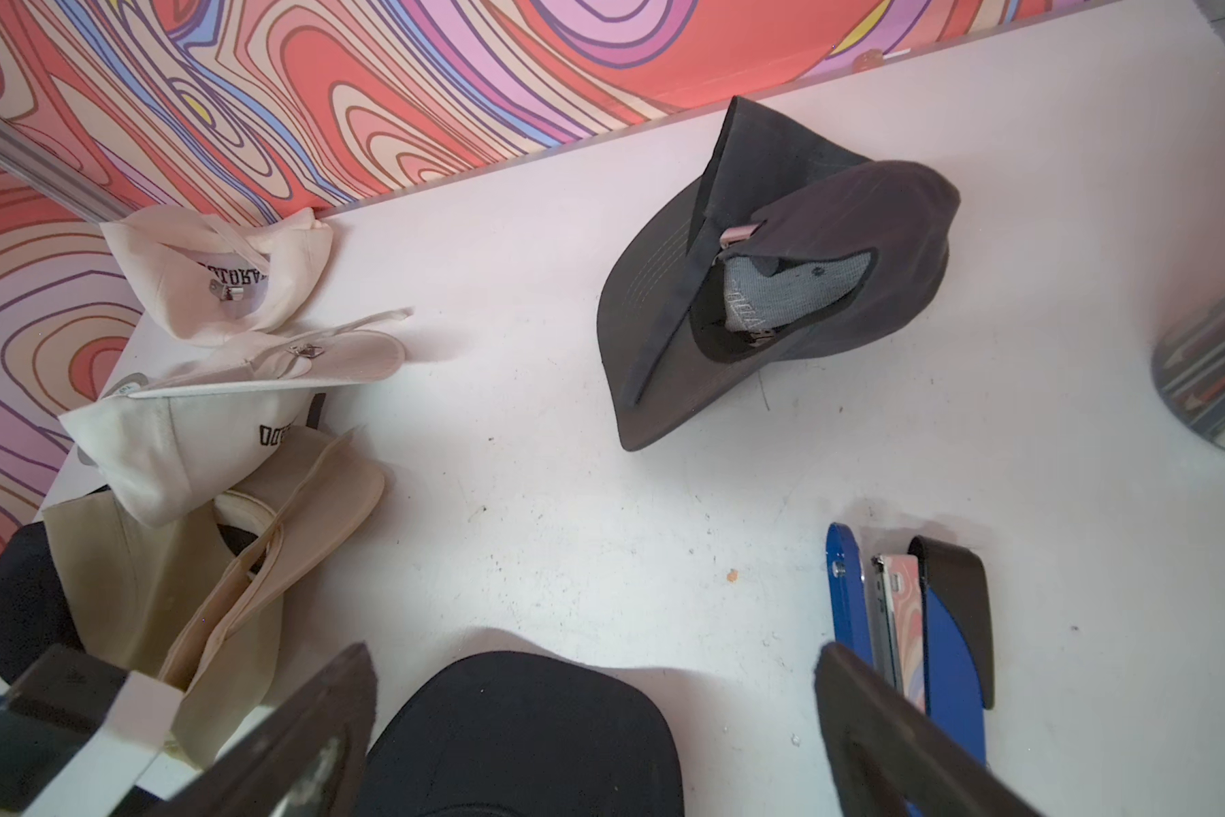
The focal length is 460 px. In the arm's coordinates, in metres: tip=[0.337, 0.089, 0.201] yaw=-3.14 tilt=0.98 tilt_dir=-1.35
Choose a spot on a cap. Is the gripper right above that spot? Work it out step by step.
Cap: pixel (174, 438)
Where the gripper would land: (706, 669)
Offset right in the picture ≈ -0.325 m
Offset up in the picture ≈ 0.123 m
Picture right, in the arm's axes = (cos(yaw), sin(yaw)) = (cos(-3.14), sin(-3.14)) = (-1.000, -0.002)
Picture up, in the arm's axes = (-sin(yaw), cos(yaw)) = (0.002, -1.000)
Move = offset right · picture right + offset up · picture up = -0.325 · (-1.000, -0.002) + 0.123 · (0.002, -1.000) = (0.325, -0.122) m
Goal = tip + move = (0.337, 0.089) + (0.325, -0.122) = (0.662, -0.033) m
Distance to move = √(0.325² + (-0.122)²) = 0.347 m
Lined up (within 0.02 m)? 0.347 ≥ 0.02, so no
